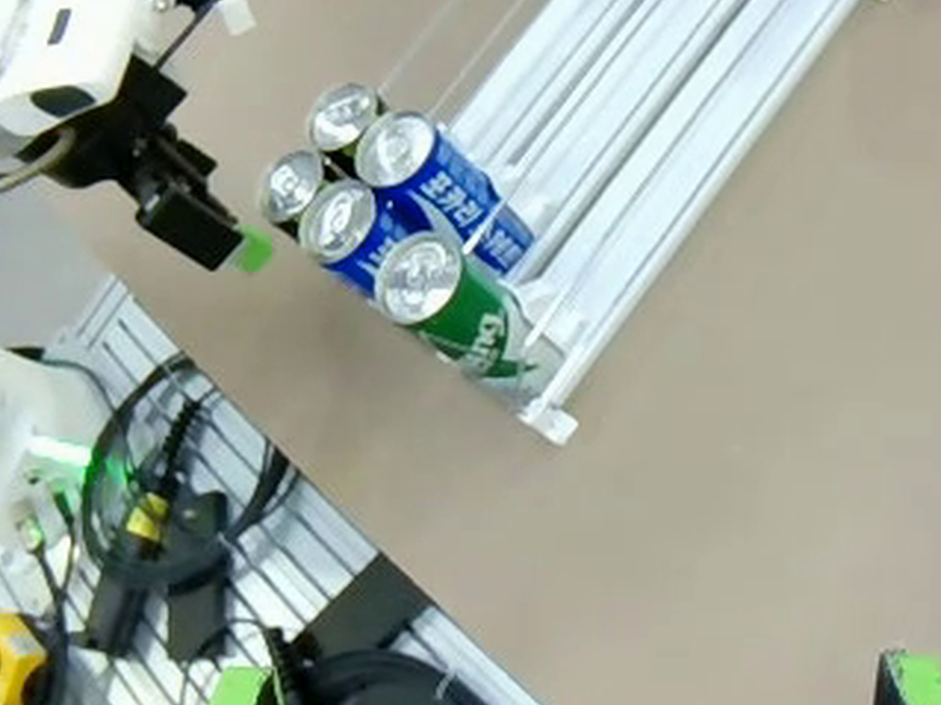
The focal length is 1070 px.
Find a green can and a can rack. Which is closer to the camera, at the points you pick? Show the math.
Green can: pixel (435, 290), depth ~ 54.6 cm
Can rack: pixel (650, 69), depth ~ 71.9 cm
Compare the depths: 54.6 < 71.9
Answer: green can
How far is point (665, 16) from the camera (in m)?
0.733
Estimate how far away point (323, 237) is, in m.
0.591
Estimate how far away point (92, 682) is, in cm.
91.7
